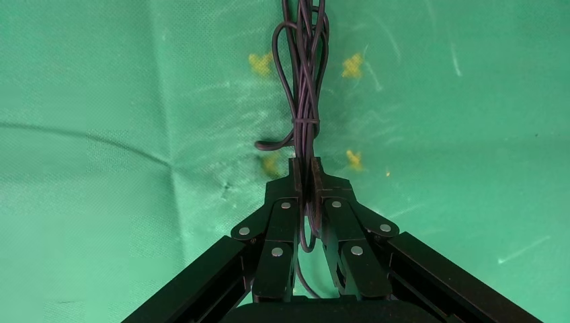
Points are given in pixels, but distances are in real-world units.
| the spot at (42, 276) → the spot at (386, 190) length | 8.7 inches |
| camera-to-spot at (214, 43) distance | 6.2 inches |
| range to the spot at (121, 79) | 6.1 inches |
